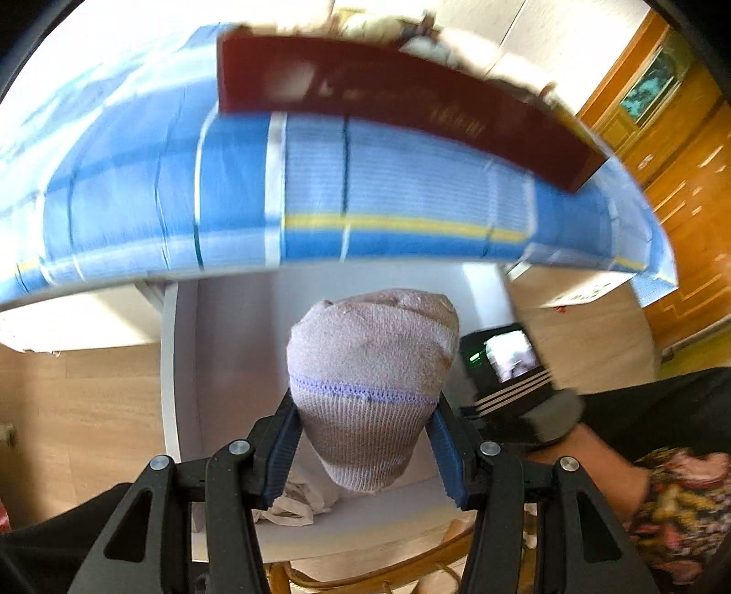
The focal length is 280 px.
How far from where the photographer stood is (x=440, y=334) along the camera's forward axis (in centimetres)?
9.6

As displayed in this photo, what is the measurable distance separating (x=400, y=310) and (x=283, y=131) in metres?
0.118

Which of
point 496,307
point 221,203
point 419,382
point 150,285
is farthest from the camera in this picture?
point 496,307

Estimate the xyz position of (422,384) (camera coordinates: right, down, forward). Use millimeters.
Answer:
(21, 24, 91)

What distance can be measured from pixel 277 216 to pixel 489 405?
170mm

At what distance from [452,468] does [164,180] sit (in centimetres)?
18.5

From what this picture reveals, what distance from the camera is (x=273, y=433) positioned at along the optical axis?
81mm

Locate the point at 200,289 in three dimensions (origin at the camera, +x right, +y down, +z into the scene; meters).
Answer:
(-0.234, -0.035, 0.362)

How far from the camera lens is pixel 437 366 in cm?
9.4

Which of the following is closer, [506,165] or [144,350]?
[506,165]

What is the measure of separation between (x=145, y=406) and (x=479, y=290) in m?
0.629

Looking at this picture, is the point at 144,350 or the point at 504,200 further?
the point at 144,350

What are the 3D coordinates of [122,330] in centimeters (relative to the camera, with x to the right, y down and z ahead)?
(-36.5, 2.6, 31.6)

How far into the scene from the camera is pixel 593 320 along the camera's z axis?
75.8 centimetres

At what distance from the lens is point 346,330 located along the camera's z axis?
0.304 feet

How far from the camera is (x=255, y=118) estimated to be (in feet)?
0.400

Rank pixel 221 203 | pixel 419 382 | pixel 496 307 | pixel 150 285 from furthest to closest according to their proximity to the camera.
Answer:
pixel 496 307 → pixel 150 285 → pixel 221 203 → pixel 419 382

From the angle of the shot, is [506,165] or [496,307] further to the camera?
[496,307]

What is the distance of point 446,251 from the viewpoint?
0.576ft

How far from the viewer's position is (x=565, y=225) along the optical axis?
0.190 metres

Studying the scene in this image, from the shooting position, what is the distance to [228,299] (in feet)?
1.204

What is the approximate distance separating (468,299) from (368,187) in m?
0.344

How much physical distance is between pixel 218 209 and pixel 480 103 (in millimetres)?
154
